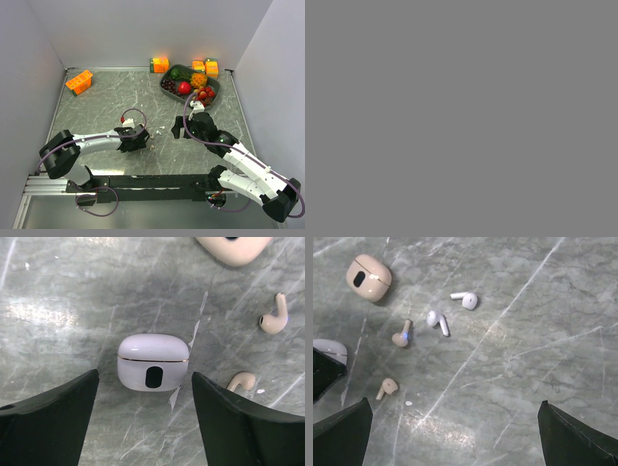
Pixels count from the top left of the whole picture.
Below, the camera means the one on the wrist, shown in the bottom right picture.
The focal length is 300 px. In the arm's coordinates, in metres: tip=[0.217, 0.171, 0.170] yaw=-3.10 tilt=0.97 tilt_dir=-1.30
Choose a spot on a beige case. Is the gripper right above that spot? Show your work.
Beige case: at (369, 276)
Going straight down, the gripper lands at: (508, 399)
Error right in the image ~ -0.149 m
Error up in the image ~ 0.134 m
Image right, in the arm's axes = (cos(yaw), sin(yaw)) = (cos(-3.10), sin(-3.10)) = (-0.999, -0.042)
Image up, in the arm's axes = (-sin(yaw), cos(yaw)) = (0.042, -0.999)
Move = error right * image right + error up * image up = -0.149 * (-0.999, -0.042) + 0.134 * (0.042, -0.999) = (0.154, -0.128) m
Goal = tip + move = (0.217, 0.171) + (0.154, -0.128) = (0.371, 0.043) m
Length of the move = sqrt(0.154**2 + (-0.128)**2) = 0.200 m
Lined up (within 0.02 m)? 0.200 >= 0.02, so no
